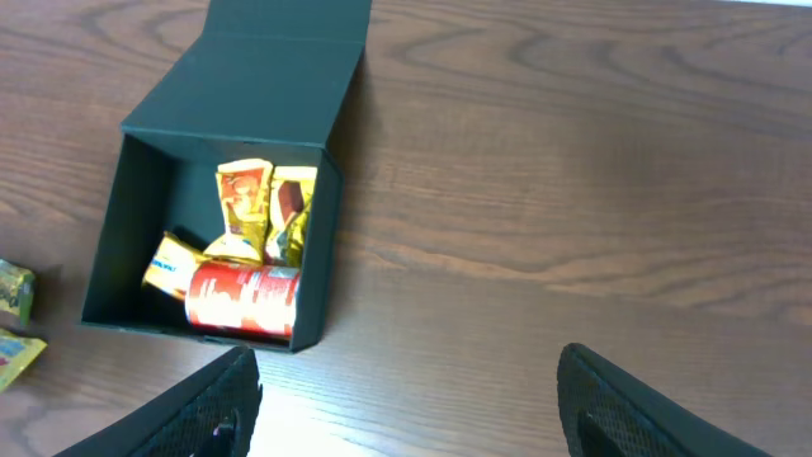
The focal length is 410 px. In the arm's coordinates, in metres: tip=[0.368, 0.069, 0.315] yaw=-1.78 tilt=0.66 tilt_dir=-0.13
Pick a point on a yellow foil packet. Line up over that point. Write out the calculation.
Yellow foil packet: at (175, 262)
Going straight down, the gripper lands at: (424, 335)
Gap right in the image ≈ -0.251 m
Gap up in the image ≈ 0.071 m
Image right, in the arm's axes = (cos(yaw), sin(yaw)) = (cos(-1.78), sin(-1.78)) = (-0.208, -0.978)
Image up, in the arm's axes = (-sin(yaw), cos(yaw)) = (0.978, -0.208)
Move = gap right · image right + gap up · image up = -0.251 · (-0.208, -0.978) + 0.071 · (0.978, -0.208) = (0.122, 0.231) m
Target = tip + move = (0.368, 0.069) + (0.122, 0.231) = (0.490, 0.300) m
Distance to move = √(0.122² + 0.231²) = 0.261 m
Already lined up (within 0.02 m)? 0.261 ≥ 0.02, so no
